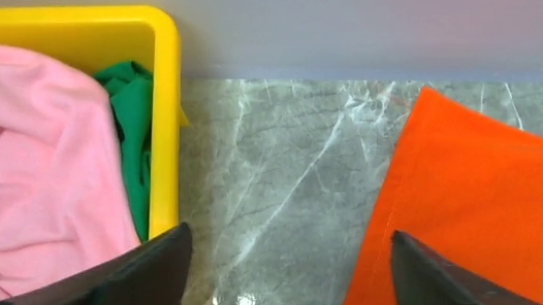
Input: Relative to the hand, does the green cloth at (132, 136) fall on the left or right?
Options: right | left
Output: left
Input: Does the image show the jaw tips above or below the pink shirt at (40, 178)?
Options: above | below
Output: below
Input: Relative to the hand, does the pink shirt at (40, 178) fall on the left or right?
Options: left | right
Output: left
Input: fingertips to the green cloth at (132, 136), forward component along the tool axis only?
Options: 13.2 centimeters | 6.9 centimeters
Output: 6.9 centimeters
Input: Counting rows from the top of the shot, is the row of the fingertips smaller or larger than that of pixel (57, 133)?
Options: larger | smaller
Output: larger
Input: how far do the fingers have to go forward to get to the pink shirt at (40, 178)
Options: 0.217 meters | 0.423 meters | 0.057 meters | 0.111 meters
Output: 0.057 meters
